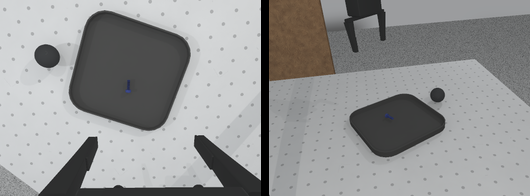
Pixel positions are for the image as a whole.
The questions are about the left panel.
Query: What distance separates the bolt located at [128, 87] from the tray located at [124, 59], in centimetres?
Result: 5.7 centimetres
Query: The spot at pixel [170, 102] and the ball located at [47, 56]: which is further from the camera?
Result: the spot at pixel [170, 102]
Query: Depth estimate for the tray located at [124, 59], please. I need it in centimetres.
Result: 32.7 centimetres
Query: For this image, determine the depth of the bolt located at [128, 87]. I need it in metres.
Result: 0.329 metres
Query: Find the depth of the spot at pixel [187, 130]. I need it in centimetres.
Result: 35.6 centimetres
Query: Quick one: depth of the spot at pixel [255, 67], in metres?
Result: 0.330 metres
